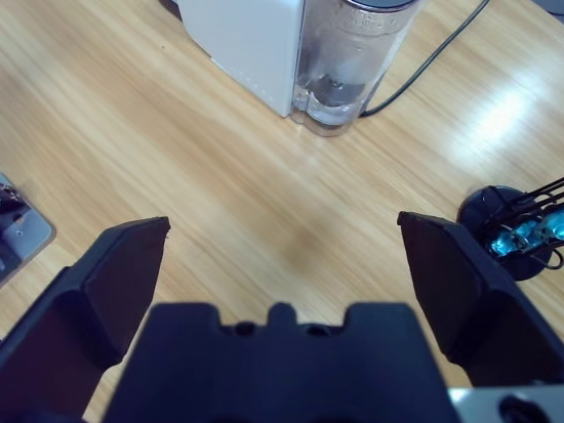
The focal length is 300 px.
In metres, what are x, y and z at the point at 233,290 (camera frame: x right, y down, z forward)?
(-0.051, 0.083, 0.314)

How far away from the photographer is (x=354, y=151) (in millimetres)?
373

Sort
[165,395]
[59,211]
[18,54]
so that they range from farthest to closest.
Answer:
[18,54] > [59,211] > [165,395]

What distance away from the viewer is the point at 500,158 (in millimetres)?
380

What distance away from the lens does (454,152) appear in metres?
0.379

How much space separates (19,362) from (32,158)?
0.379 m

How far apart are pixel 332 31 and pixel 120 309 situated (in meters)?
0.246

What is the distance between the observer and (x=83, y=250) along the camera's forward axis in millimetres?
318

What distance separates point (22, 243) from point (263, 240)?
247 millimetres

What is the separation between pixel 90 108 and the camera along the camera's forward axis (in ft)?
1.218

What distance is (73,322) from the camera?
76 millimetres

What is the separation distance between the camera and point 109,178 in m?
0.345

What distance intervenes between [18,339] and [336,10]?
0.842 feet

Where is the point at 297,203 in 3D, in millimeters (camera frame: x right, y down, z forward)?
(18, -9, 348)

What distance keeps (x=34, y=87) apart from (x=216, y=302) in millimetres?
345

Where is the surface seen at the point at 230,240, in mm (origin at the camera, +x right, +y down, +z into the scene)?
(-56, 31, 331)

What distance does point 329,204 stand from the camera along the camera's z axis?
35.0 cm

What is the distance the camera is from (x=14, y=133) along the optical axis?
1.168 feet

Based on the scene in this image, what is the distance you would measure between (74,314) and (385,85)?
0.420 m

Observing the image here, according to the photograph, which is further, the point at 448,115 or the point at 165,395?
the point at 448,115

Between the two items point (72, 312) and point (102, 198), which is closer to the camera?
point (72, 312)

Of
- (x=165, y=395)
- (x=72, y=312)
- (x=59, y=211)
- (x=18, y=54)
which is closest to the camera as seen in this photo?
(x=165, y=395)
